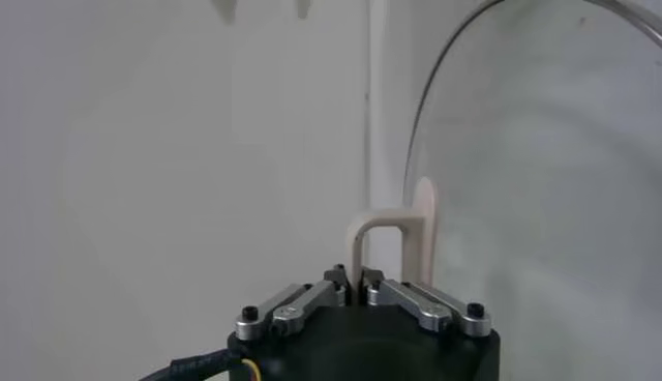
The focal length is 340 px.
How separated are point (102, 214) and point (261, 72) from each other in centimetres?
33.5

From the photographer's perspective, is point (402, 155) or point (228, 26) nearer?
point (402, 155)

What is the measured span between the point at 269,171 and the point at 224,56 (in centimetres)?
19.0

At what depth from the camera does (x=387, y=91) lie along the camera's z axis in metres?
0.471

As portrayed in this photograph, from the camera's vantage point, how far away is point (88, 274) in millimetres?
543

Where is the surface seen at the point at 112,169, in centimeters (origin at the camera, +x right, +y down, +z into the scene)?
(-34.4, -3.8, 52.2)

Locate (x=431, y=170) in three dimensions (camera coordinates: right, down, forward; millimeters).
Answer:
(98, -23, 342)

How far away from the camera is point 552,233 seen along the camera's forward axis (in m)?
0.192

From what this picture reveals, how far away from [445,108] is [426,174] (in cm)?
7.4

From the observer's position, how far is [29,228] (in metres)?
0.517

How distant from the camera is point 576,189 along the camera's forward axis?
17.7 centimetres

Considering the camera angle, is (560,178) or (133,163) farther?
(133,163)

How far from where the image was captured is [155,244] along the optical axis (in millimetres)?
552

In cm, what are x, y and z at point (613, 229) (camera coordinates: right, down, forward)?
(13.1, 1.7, 15.8)

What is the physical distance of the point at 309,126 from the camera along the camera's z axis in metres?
0.562

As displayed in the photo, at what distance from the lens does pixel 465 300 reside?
0.287 metres

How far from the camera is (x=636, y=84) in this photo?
14.6cm

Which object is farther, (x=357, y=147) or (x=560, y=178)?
(x=357, y=147)

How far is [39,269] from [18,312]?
0.078m

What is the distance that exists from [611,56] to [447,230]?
0.189m

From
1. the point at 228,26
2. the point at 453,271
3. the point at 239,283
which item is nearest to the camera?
the point at 453,271

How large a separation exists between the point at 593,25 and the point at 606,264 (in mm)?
116

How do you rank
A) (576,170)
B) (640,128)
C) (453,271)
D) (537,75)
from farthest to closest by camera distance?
(453,271) > (537,75) > (576,170) > (640,128)
